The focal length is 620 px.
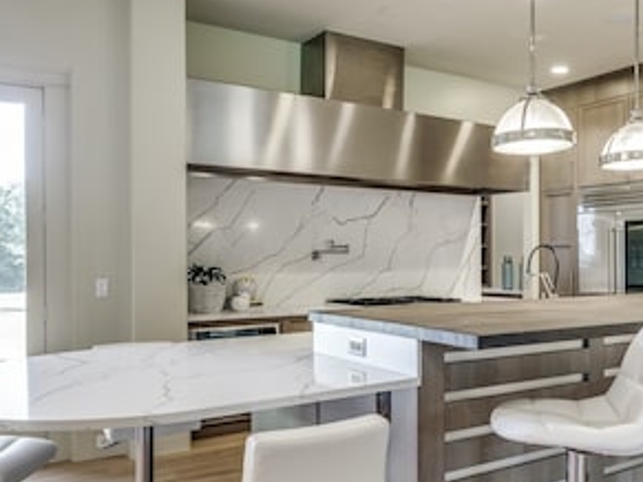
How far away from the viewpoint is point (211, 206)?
4765mm

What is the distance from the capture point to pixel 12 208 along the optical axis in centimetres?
379

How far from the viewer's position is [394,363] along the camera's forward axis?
2.06 metres

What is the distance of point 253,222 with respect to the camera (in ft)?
16.2

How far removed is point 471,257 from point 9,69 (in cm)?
434

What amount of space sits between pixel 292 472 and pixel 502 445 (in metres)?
1.03

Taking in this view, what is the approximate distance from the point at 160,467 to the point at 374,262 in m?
2.65

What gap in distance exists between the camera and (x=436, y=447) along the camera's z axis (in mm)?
1989

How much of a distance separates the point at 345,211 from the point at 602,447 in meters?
3.84

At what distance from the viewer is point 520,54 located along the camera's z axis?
5.59 meters

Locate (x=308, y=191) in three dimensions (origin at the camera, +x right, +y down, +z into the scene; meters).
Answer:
(-0.11, -0.41, 5.22)

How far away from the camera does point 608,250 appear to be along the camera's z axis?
19.7 ft

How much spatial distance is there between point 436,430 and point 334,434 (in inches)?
25.1

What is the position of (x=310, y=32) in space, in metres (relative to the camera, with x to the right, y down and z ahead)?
(-0.08, -1.66, 5.02)

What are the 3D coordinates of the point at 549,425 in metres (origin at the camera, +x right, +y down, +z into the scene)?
(0.67, 0.54, 1.79)

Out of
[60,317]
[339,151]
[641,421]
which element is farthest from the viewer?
[339,151]

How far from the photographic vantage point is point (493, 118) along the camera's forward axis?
6.56 metres

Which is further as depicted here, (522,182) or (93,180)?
(522,182)

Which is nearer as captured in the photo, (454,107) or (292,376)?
(292,376)

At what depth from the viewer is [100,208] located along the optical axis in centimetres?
394

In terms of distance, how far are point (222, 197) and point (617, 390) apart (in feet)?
11.1

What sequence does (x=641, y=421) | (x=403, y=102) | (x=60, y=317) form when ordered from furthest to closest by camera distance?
(x=403, y=102) > (x=60, y=317) > (x=641, y=421)

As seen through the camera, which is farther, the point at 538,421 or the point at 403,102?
the point at 403,102
